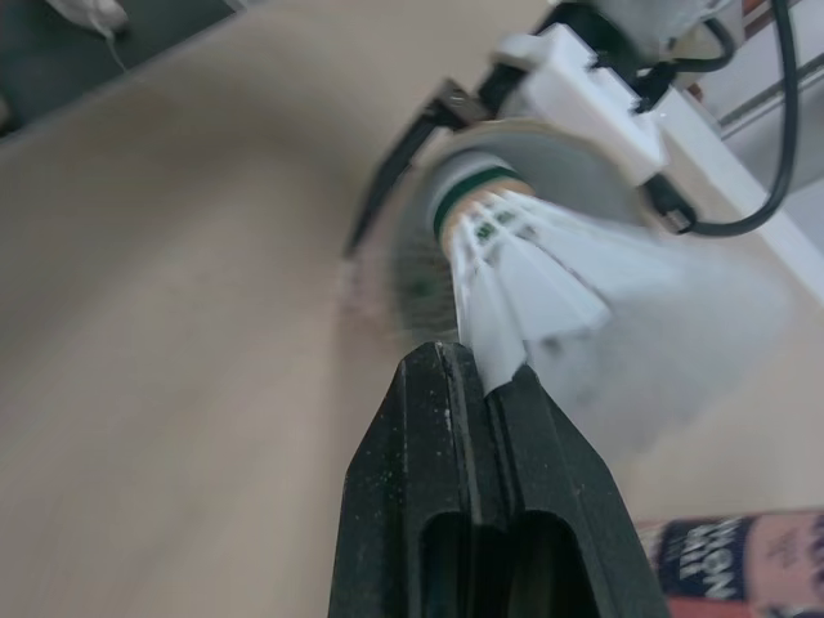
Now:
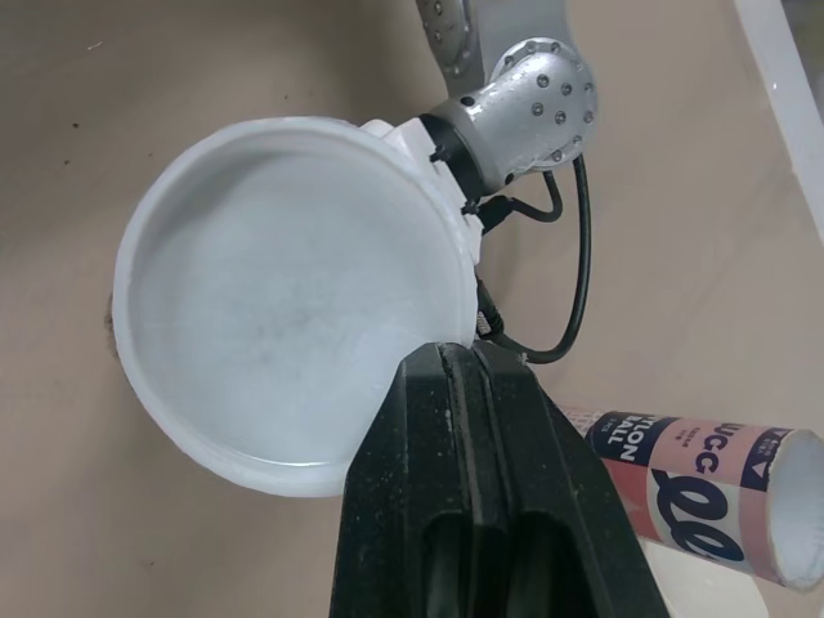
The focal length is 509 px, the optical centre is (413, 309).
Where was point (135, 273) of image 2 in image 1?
moved
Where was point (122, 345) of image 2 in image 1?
moved
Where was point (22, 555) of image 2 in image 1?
out of view
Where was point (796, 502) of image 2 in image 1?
out of view
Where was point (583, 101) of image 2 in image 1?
moved
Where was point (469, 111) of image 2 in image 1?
moved
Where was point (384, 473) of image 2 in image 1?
on the gripper
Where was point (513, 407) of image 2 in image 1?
on the gripper
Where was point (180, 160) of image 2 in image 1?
moved
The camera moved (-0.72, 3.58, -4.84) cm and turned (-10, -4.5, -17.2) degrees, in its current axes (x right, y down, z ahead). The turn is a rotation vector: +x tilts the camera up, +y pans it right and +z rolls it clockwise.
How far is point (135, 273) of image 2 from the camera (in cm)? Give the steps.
Match in image 1: it moved, so can't triangulate
Estimated depth ≈ 9.1 cm
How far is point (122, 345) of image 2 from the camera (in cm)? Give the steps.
Match in image 1: it moved, so can't triangulate
Estimated depth ≈ 9.1 cm
